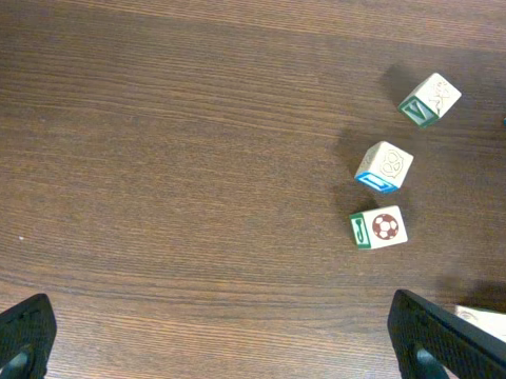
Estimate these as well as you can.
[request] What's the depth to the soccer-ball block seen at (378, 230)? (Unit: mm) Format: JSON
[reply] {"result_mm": 273}
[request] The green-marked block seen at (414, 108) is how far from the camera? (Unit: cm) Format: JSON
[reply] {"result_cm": 30.5}
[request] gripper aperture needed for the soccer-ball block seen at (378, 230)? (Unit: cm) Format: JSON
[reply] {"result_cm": 3.8}
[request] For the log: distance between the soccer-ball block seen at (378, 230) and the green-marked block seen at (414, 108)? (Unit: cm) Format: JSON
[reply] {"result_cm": 12.0}
